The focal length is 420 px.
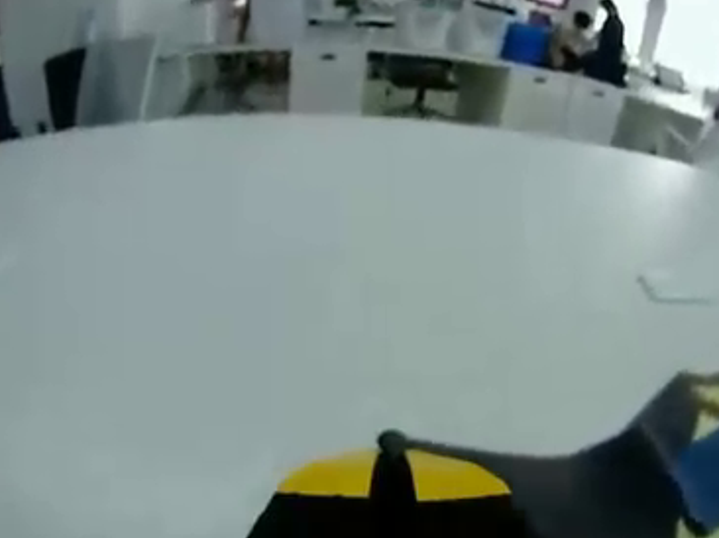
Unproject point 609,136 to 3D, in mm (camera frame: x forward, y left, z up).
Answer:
(2170, -1548, 842)

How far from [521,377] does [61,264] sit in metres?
0.56

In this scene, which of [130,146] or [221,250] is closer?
[221,250]

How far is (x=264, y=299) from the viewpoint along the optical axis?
0.42m

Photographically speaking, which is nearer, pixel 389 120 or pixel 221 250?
pixel 221 250

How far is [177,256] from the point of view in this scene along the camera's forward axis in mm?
472

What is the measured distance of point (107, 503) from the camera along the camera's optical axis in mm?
232

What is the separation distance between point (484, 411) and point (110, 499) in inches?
12.16

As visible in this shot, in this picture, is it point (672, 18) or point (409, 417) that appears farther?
point (672, 18)

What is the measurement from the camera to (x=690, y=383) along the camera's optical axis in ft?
1.07

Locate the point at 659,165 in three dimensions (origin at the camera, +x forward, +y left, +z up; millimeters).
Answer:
(885, -799, 284)

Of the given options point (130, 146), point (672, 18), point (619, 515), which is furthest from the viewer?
point (672, 18)

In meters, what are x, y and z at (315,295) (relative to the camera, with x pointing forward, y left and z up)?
(0.430, 0.046, -0.027)

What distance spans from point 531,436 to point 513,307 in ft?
0.53

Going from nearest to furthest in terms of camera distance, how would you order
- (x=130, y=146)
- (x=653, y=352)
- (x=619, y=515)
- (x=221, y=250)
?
(x=619, y=515)
(x=653, y=352)
(x=221, y=250)
(x=130, y=146)

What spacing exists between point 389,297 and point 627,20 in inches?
343.72

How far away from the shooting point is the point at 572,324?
0.41 m

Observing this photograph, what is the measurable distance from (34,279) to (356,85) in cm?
199.2

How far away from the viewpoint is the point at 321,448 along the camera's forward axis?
291 mm

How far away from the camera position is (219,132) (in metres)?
0.81

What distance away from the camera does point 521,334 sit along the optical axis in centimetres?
39.4

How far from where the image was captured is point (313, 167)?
2.227ft

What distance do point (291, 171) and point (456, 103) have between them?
2751 mm
